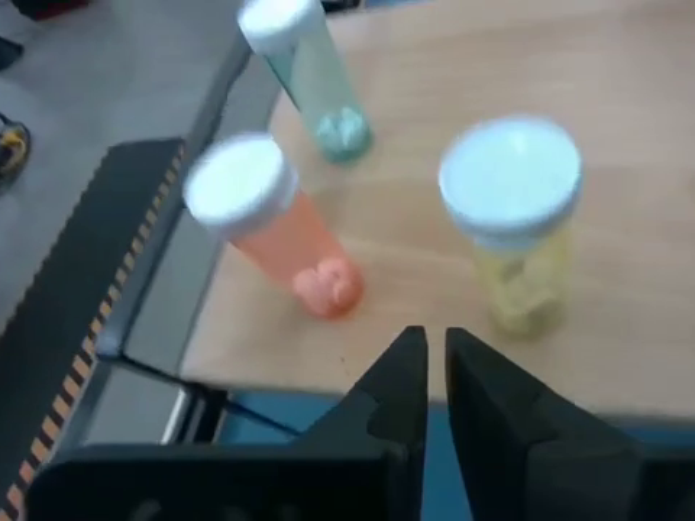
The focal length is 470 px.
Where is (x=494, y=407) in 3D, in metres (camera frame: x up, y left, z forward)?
(-0.021, -0.021, 0.066)

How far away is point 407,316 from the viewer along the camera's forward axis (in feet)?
0.462

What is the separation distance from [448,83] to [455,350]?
13.8 centimetres

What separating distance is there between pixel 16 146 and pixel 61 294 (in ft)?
3.585

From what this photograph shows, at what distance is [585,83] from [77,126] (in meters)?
2.653

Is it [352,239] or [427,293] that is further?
[352,239]

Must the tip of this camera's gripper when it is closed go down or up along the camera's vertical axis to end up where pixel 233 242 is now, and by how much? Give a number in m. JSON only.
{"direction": "up", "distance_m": 0.024}

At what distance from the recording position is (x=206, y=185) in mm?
113

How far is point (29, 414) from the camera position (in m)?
1.576

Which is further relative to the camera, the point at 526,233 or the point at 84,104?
the point at 84,104

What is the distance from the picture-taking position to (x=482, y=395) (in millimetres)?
71

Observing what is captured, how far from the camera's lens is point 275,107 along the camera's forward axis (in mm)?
218

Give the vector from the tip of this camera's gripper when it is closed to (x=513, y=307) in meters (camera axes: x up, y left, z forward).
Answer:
(0.008, -0.022, 0.009)

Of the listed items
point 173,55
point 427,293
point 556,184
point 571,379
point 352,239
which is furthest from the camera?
point 173,55

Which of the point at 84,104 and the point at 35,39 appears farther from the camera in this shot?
the point at 35,39

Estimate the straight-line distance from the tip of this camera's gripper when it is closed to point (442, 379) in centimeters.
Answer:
2.3

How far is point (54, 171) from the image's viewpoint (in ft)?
7.370

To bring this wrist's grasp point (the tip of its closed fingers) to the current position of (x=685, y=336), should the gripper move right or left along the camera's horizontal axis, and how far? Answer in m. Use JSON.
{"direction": "right", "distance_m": 0.064}

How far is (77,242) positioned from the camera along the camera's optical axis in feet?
6.381

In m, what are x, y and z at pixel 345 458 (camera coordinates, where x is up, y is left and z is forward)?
(-0.014, 0.000, 0.034)

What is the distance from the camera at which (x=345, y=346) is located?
14.3cm

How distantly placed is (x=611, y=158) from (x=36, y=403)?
1871mm

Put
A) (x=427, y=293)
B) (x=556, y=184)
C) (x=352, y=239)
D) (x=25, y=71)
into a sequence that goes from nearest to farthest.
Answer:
(x=556, y=184) < (x=427, y=293) < (x=352, y=239) < (x=25, y=71)

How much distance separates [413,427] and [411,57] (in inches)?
7.33

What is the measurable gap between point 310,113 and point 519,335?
4.28 inches

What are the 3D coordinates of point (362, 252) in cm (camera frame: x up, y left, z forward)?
(0.3, -0.6, 16.0)

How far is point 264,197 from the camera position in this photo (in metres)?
0.109
